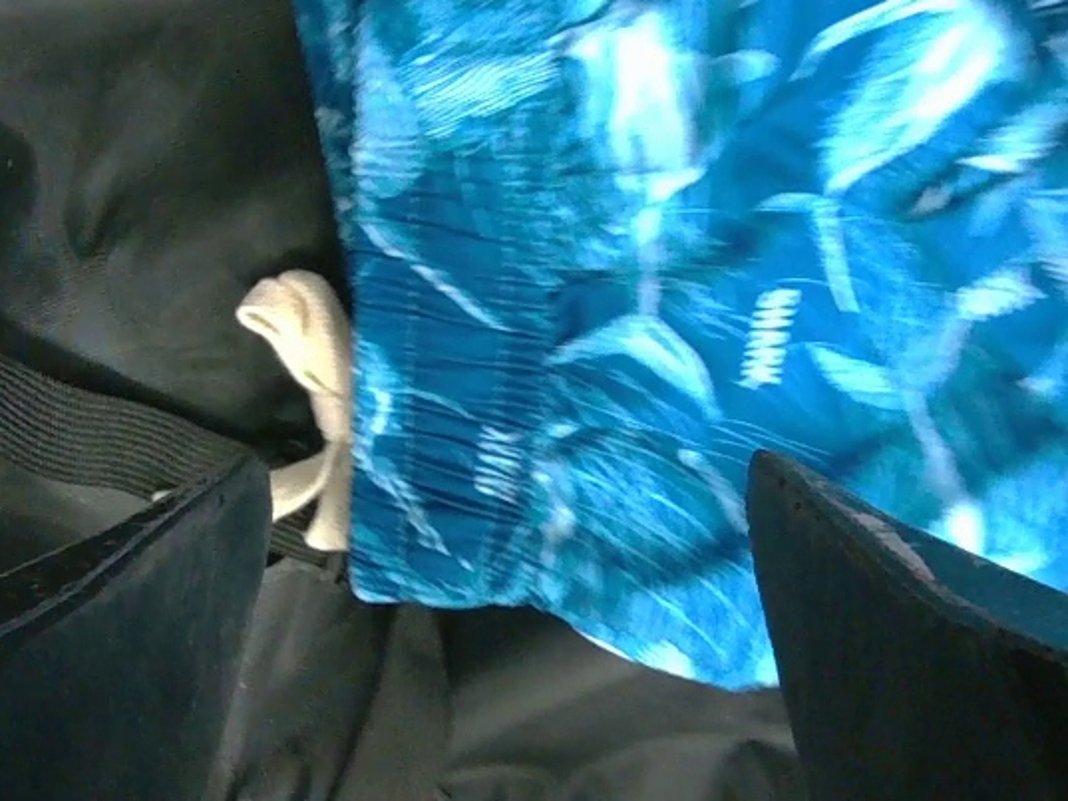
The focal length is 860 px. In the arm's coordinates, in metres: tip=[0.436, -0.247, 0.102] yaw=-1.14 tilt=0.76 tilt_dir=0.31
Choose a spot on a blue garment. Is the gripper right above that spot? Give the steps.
Blue garment: pixel (659, 82)
Spot straight below the gripper: (488, 430)
Gap right in the picture: about 0.034 m
Gap up in the picture: about 0.071 m
Picture right, in the arm's axes = (cos(yaw), sin(yaw)) = (cos(-1.14), sin(-1.14)) = (0.418, -0.909)
Picture up, in the arm's axes = (-sin(yaw), cos(yaw)) = (0.909, 0.418)
Move = gap right * picture right + gap up * picture up = 0.034 * (0.418, -0.909) + 0.071 * (0.909, 0.418) = (0.079, -0.001) m
New position = tip + move = (0.436, -0.247) + (0.079, -0.001) = (0.515, -0.248) m
Distance to move = sqrt(0.079^2 + (-0.001)^2) = 0.079 m
Lined up (within 0.02 m)? 0.079 >= 0.02, so no
